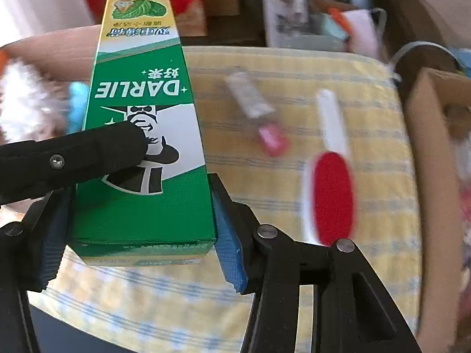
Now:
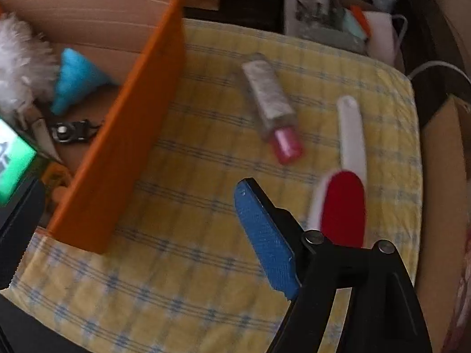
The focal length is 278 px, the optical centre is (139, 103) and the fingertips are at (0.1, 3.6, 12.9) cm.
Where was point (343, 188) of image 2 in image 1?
[329, 170]
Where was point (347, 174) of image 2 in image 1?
[331, 156]
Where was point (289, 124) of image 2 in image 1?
[272, 121]
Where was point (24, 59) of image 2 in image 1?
[37, 95]
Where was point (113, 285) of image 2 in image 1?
[134, 280]
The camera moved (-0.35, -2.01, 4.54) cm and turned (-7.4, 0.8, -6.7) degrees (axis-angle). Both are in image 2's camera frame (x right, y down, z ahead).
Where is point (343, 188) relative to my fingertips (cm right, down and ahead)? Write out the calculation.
Match in image 1: (329, 170)
Lens distortion: too large to triangulate
Depth by eye ≈ 18.5 cm
Right of the camera ≈ 17.8 cm
Down from the camera ≈ 7.5 cm
Offset = (right, down, depth) - fingertips = (17.8, 7.5, 18.5) - (0.1, 3.6, 12.9) = (17.7, 3.9, 5.6) cm
Between the fingers? no
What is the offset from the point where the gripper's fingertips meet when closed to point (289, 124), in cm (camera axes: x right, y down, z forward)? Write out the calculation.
Match in image 1: (272, 121)
Lens distortion: large, but it mostly cancels out here
Corrected for the turn = (272, 121) rotated by (7.4, -0.8, 6.7) degrees = (266, 100)
Disparity in y = 100 - 124 = -24 px
Pixels from centre = 100 - 103 = -3 px
Depth = (focal length × move down - pixels from centre × move ahead) / disparity = (278 × (-2.01) - (-3) × 4.54) / (-24) = (-558.78 - (-13.62)) / (-24) = -545.16 / (-24) = 22.7 cm
Right of the camera ≈ 13.7 cm
Down from the camera ≈ 1.9 cm
Offset = (right, down, depth) - fingertips = (13.7, 1.9, 22.7) - (0.1, 3.6, 12.9) = (13.6, -1.7, 9.8) cm
Between the fingers? no
